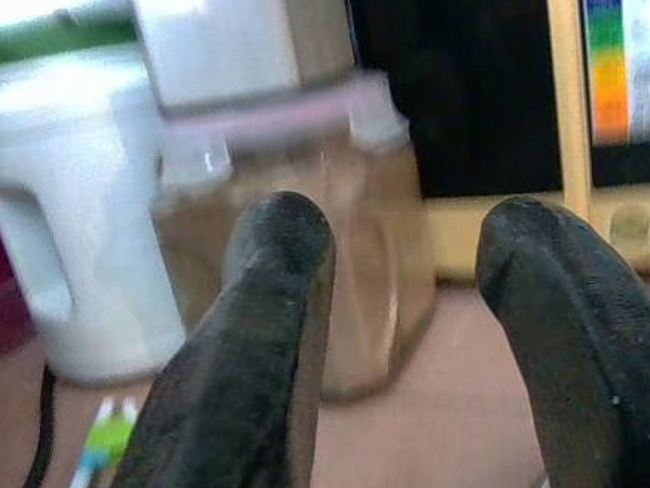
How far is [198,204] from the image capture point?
277 mm

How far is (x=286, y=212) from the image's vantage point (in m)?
0.097

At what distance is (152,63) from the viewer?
291mm

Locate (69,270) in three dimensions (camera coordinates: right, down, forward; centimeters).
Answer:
(-13.7, 1.4, 33.8)

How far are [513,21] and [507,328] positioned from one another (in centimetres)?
23.5

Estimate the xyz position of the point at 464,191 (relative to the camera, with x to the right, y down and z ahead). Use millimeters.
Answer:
(78, -29, 326)

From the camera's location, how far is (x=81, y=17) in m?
0.319

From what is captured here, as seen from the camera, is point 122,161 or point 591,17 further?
point 122,161

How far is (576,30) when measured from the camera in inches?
10.73

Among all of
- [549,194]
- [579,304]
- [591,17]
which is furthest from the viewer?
[549,194]

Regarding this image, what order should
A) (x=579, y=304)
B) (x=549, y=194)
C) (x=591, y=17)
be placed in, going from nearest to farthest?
(x=579, y=304) < (x=591, y=17) < (x=549, y=194)

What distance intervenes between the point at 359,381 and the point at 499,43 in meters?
0.180

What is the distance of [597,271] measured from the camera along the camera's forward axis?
72 mm

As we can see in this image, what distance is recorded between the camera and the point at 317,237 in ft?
0.297

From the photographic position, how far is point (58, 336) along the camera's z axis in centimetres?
35.9

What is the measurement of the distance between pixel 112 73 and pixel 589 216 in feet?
0.849

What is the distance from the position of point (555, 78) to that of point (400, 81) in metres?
0.082

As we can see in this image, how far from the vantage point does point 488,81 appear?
0.299 m

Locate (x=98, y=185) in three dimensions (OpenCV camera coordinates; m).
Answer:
(-0.117, -0.031, 0.322)

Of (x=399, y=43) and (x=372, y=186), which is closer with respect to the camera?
(x=372, y=186)

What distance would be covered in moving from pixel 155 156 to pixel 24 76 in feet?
0.257

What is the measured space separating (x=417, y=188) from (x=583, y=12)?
0.389ft

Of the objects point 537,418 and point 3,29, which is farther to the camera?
point 3,29
